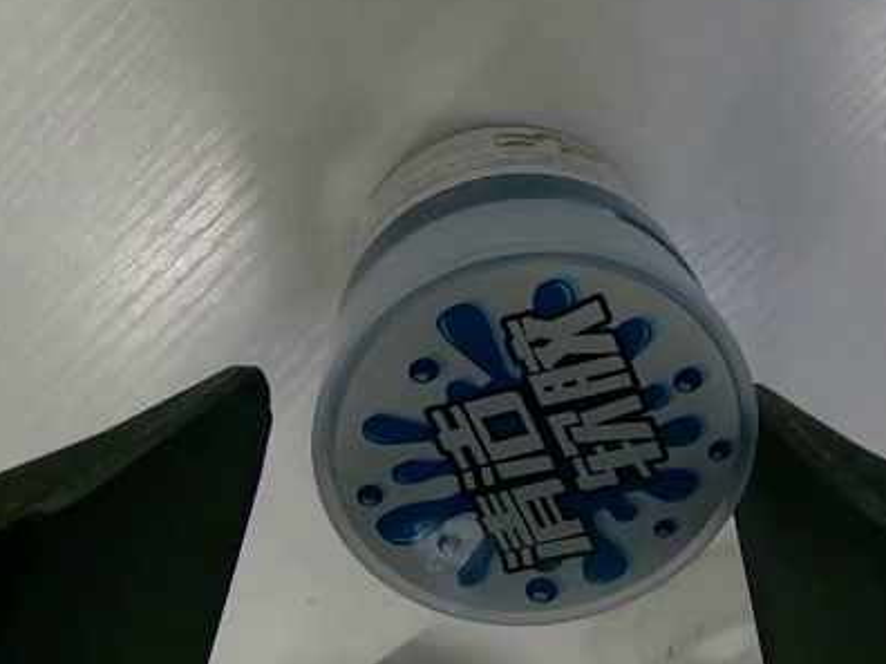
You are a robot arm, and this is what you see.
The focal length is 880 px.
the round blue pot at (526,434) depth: 5 in
